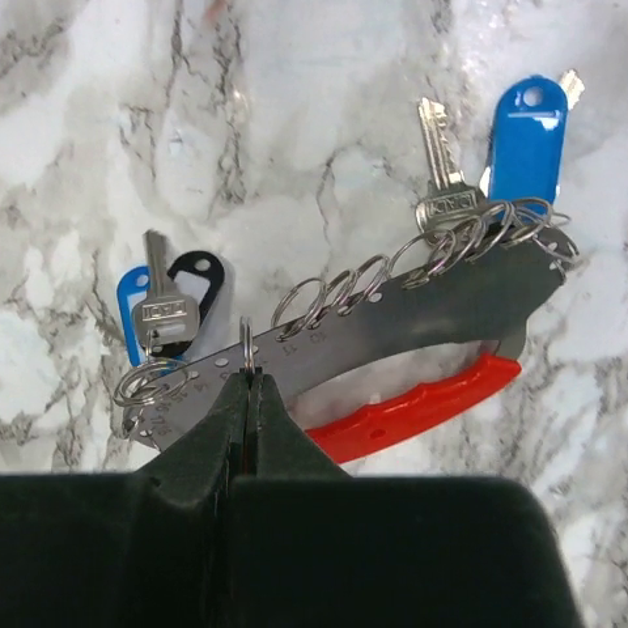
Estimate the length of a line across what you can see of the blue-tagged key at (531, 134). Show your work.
Actual size ≈ 2.3 cm
Edges: (492, 125), (562, 142)
Size in the image = √((562 - 492)² + (142 - 125)²) = 72 px
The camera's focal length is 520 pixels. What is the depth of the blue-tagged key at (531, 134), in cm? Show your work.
Distance = focal length × actual size / size in the image = 520 × 2.3 / 72 = 16.6 cm
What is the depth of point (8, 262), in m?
0.23
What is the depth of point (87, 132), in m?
0.21
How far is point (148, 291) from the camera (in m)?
0.21
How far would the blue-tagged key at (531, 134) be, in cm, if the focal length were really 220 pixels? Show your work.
Distance = focal length × actual size / size in the image = 220 × 2.3 / 72 = 7.0 cm
